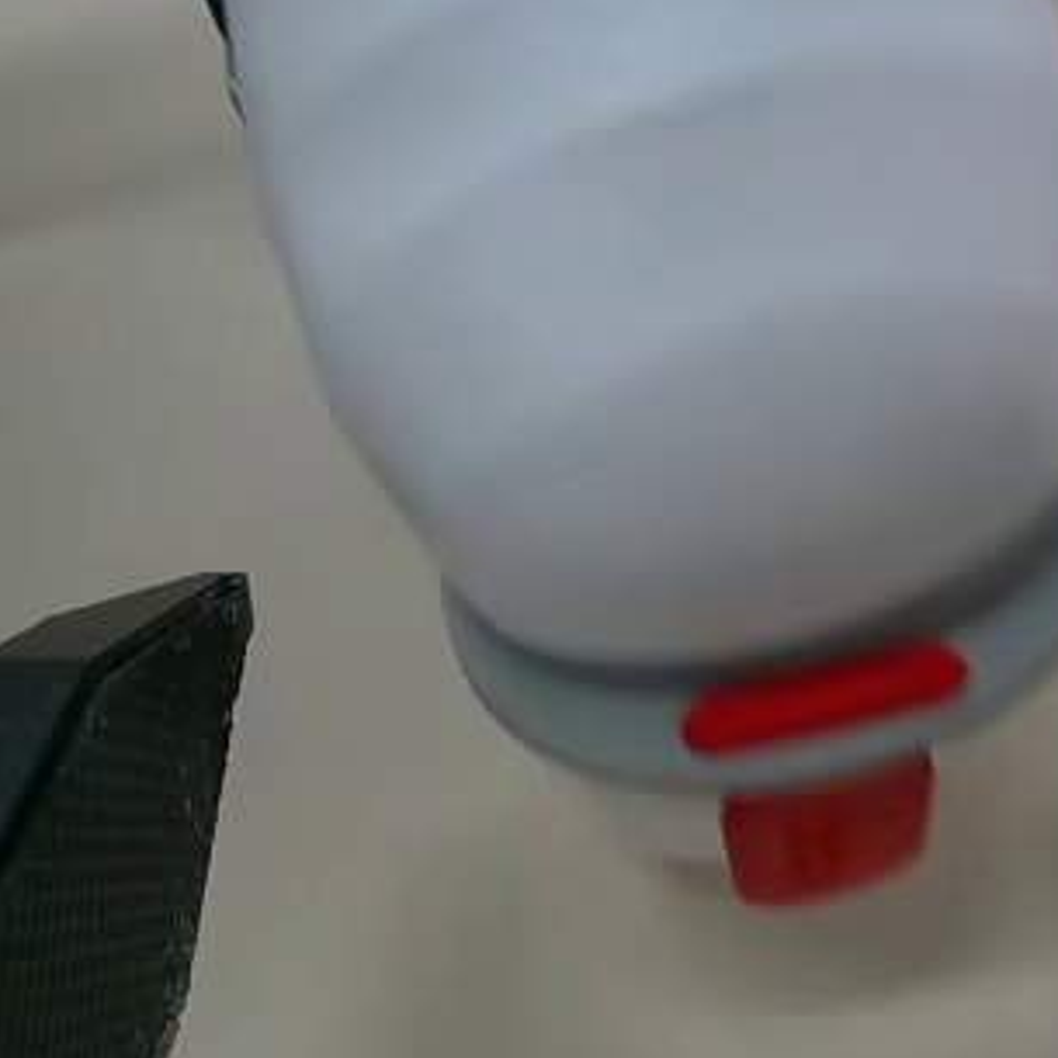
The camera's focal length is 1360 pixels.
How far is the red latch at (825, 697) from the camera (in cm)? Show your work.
Real size ≈ 1.9 cm
Opposite edges: (681, 733), (964, 664)
Size in pixels = √((964 - 681)² + (733 - 664)²) = 291 px
Depth = focal length · real size / size in pixels = 1360 · 1.9 / 291 = 8.9 cm
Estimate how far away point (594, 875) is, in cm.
12.9
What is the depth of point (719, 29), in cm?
8.0
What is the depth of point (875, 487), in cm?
8.1
